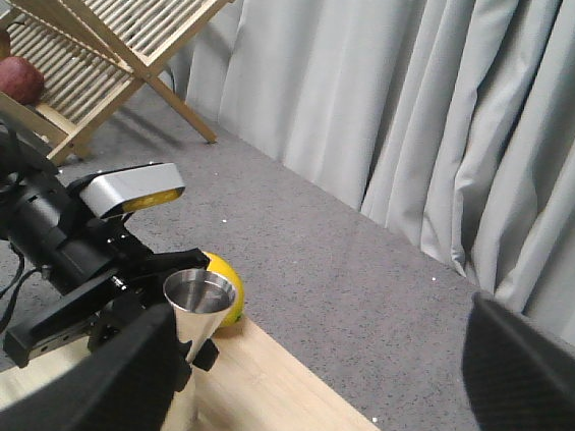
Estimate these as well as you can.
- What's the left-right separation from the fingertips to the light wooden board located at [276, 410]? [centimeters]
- left 4.2 centimeters
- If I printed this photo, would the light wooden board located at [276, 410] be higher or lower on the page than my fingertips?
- lower
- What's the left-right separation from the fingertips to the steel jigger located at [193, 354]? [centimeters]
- left 8.9 centimeters
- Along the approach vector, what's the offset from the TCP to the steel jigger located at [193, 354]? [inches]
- 7.2 inches
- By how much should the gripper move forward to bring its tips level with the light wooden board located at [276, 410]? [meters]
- 0.236 meters
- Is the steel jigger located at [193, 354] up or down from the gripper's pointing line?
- down
